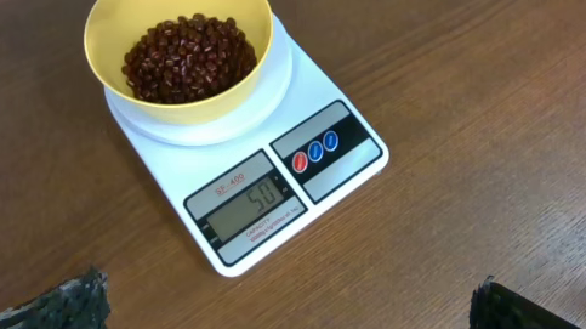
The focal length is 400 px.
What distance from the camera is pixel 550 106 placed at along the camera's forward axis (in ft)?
1.120

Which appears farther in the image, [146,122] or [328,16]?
[328,16]

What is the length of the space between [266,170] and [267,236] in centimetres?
4.7

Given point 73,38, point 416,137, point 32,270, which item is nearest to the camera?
point 32,270

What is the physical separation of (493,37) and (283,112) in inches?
8.84

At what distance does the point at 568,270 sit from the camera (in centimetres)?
28.6

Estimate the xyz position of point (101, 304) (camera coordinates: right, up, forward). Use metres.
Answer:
(-0.046, -0.034, 0.095)

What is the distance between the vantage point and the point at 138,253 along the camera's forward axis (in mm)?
277

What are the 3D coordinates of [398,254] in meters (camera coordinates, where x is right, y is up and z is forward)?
(0.076, -0.065, 0.285)

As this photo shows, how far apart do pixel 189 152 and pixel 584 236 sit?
0.993 ft

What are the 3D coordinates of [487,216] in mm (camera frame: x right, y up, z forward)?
(148, -40, 299)

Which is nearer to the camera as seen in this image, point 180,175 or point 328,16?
point 180,175

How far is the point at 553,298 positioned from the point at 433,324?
0.301 ft

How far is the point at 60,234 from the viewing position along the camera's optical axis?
28.0 cm

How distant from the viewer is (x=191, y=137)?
27.4 cm

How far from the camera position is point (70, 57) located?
34.1cm

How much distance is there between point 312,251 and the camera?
0.283 m

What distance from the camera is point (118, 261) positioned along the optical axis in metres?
0.275

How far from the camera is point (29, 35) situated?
1.144 feet

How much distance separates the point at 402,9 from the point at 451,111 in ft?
0.385

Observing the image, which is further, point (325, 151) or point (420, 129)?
point (420, 129)

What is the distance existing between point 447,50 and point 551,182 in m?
0.144

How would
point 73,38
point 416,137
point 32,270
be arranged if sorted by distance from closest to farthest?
point 32,270 → point 416,137 → point 73,38
